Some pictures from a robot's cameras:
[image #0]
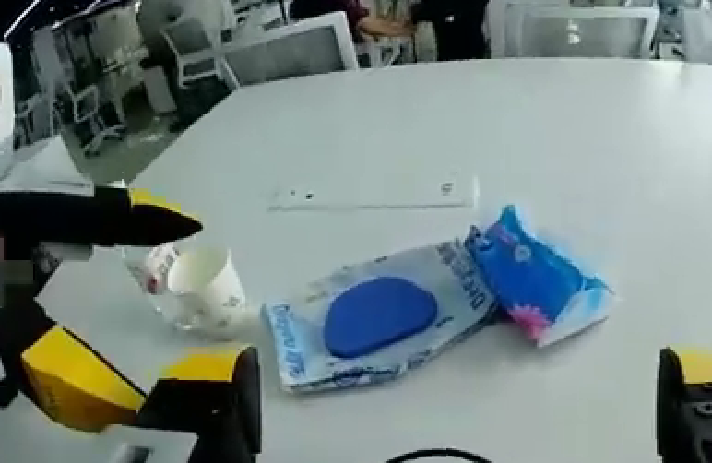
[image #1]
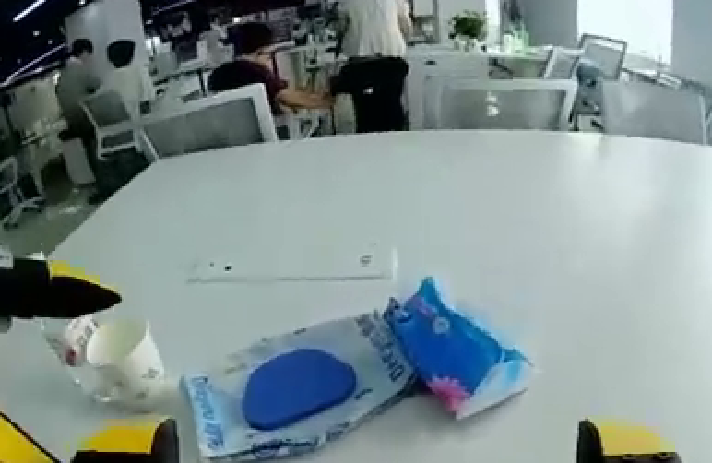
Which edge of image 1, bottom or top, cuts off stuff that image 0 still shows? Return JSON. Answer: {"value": "bottom"}
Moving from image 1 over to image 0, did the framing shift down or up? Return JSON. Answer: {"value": "down"}
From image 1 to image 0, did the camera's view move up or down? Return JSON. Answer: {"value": "down"}
